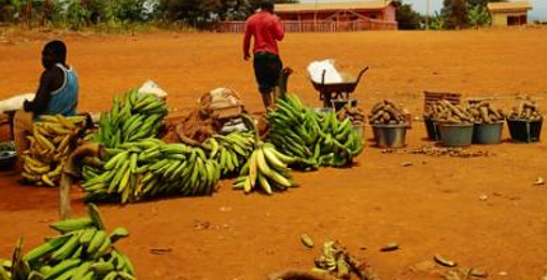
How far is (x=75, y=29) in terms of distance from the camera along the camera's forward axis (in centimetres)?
3372

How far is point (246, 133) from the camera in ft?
27.8

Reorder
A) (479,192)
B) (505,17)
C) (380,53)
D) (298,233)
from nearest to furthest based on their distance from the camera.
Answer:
(298,233)
(479,192)
(380,53)
(505,17)

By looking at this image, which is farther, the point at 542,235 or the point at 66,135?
the point at 66,135

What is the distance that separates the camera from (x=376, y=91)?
1785 centimetres

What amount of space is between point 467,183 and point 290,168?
2236mm

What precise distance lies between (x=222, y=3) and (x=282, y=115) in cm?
4218

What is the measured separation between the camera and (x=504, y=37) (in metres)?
30.7

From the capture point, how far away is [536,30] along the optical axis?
35.0 meters

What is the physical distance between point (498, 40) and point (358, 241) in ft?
85.4

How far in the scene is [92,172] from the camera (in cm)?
713

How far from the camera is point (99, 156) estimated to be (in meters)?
3.73

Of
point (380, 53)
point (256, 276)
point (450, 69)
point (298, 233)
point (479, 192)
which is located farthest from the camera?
point (380, 53)

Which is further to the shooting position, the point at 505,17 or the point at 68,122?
the point at 505,17

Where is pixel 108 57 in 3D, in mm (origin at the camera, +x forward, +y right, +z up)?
(24915, -6393, 3186)

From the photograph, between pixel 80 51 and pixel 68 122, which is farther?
pixel 80 51

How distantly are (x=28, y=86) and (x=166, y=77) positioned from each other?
4235 millimetres

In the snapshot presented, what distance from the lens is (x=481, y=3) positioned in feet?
234

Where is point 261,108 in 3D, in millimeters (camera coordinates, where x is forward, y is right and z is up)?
(14973, -289, 742)

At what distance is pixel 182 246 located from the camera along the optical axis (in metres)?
5.45

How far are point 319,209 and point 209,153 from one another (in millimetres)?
1935

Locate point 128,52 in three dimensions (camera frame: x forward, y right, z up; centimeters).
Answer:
(2650, -596, 361)

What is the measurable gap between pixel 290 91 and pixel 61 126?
433 inches
